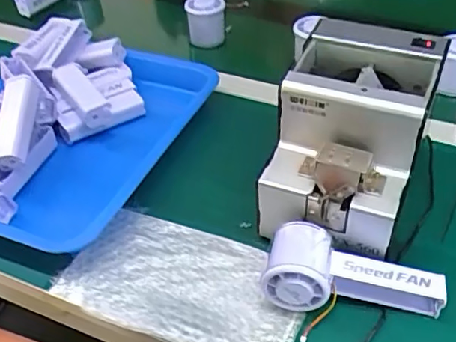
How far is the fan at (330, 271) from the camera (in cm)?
46.9
